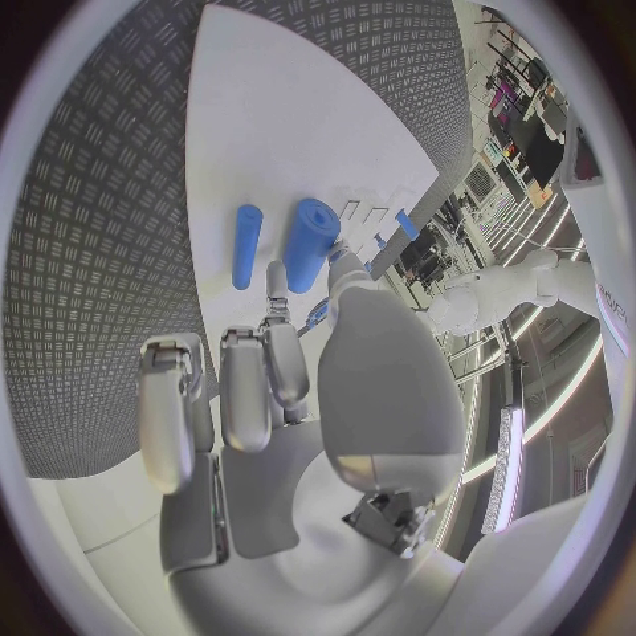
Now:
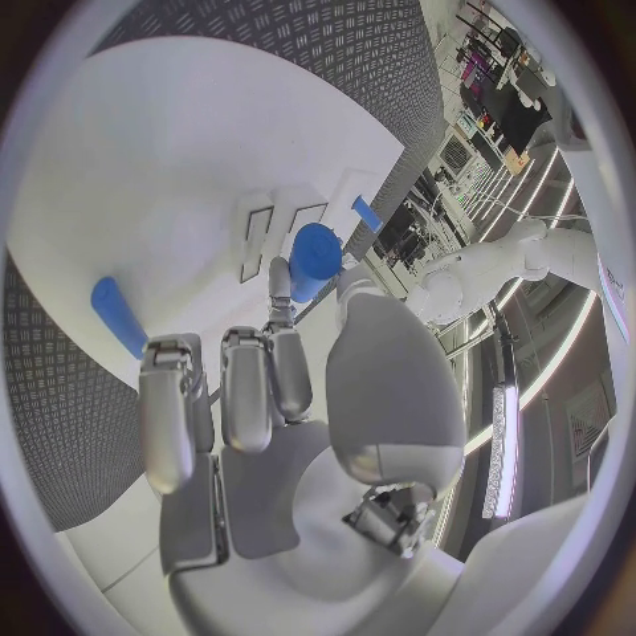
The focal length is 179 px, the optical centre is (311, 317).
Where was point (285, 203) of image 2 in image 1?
[365, 201]
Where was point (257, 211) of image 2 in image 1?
[352, 201]
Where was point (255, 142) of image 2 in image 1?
[359, 153]
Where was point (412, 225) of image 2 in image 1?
[433, 247]
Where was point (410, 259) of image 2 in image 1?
[428, 280]
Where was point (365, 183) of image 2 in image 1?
[407, 199]
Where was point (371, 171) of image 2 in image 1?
[413, 190]
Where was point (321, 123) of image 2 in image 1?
[393, 150]
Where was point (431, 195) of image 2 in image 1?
[455, 219]
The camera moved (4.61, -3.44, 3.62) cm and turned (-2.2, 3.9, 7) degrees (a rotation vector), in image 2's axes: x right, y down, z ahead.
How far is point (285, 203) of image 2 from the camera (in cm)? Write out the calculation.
In image 1: (365, 201)
Lens distortion: too large to triangulate
Depth ≈ 11.0 cm
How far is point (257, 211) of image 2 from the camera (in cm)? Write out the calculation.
In image 1: (352, 201)
Lens distortion: too large to triangulate
Depth ≈ 9.5 cm
